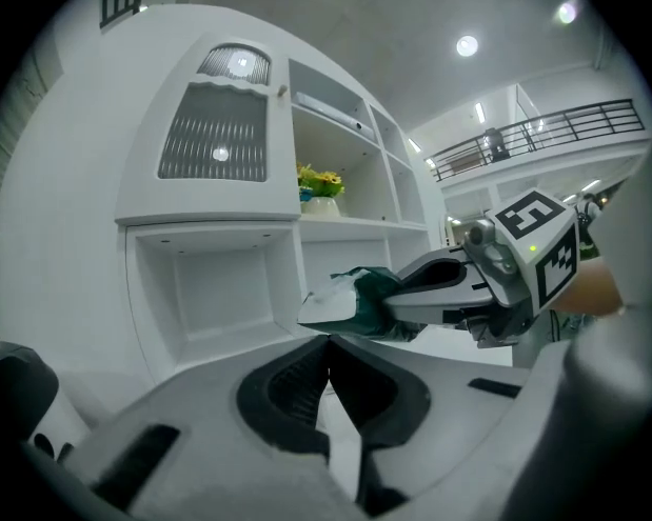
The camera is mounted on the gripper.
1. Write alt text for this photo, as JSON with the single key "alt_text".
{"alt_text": "A gripper holds a green and white pack near white shelves, seen from a second gripper's camera"}
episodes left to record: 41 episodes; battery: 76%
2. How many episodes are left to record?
41 episodes
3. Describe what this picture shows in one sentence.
A wide-angle view from a gripper shows another gripper with black-and-white square markers holding a green and white pack in front of a white shelving unit with yellow flowers on it.
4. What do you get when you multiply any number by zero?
Multiplying any number by zero gives zero.
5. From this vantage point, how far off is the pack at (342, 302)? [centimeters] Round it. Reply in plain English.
In camera coordinates, the pack at (342, 302) has a depth of 14 cm.
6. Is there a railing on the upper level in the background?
Yes, there is.
